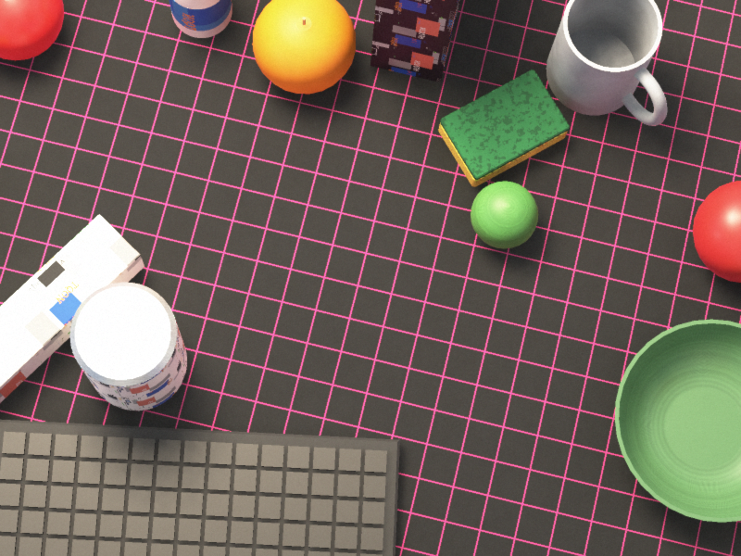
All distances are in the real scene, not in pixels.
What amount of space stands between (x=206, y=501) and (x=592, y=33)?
1.565 feet

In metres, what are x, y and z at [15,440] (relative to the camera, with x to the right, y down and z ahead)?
(-0.261, 0.119, 1.282)

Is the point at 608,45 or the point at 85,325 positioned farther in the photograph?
the point at 608,45

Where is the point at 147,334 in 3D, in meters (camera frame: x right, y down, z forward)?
(-0.154, 0.039, 1.210)

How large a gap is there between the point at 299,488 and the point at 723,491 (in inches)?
12.39

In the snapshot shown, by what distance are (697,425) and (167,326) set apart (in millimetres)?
408

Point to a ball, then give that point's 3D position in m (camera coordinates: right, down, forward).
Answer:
(504, 215), at (0.100, -0.047, 1.301)

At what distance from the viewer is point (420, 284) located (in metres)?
1.34

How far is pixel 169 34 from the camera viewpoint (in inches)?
54.33

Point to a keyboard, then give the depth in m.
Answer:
[193,492], 1.280 m

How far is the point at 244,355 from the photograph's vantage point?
132.0 cm

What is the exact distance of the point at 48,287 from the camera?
129.0 cm

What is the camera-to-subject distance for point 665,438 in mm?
1311

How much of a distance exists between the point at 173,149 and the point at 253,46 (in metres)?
0.10

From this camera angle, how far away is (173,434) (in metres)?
1.29

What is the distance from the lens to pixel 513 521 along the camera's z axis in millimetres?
1297

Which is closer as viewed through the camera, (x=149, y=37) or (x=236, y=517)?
(x=236, y=517)

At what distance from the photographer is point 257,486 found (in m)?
1.28

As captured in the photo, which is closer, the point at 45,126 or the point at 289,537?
the point at 289,537
